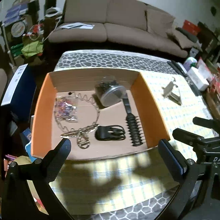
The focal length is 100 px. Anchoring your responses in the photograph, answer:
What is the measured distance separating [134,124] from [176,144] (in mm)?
178

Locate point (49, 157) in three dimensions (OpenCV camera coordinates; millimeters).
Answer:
(-53, 41, 72)

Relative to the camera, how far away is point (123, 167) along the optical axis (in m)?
0.243

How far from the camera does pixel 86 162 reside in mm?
239

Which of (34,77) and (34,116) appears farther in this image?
(34,77)

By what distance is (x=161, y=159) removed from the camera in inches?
10.38

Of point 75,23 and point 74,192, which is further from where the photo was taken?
point 75,23

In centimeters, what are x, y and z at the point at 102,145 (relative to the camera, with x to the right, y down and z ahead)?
(-2.0, 9.5, 26.8)

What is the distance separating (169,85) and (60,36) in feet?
3.292

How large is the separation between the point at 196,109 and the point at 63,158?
0.602m

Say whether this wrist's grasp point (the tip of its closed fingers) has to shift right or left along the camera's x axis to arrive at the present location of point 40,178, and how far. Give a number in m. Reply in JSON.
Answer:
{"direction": "left", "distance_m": 0.056}

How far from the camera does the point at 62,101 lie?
11.50 inches

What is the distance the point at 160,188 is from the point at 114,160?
16.7 centimetres

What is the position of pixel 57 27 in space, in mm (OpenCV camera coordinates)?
(-576, -880, 759)

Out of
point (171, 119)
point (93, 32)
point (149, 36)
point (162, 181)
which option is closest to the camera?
point (162, 181)

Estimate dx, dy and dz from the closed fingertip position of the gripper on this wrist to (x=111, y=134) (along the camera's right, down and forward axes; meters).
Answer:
(-0.001, 0.030, 0.135)

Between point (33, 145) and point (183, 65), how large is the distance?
1.022 meters

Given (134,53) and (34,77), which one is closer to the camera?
(134,53)

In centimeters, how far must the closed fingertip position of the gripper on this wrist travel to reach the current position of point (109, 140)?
15.6

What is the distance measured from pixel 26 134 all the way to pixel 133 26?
5.746 feet

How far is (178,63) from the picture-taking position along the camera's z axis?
2.171 feet

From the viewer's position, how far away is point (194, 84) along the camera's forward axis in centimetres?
52.3

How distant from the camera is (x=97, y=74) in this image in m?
0.313

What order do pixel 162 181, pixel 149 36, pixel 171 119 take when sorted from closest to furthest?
pixel 162 181 → pixel 171 119 → pixel 149 36

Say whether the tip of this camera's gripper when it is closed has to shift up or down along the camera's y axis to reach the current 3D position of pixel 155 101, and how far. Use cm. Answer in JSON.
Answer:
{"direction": "up", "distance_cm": 5.5}

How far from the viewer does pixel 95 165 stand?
0.779 feet

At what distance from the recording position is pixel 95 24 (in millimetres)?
948
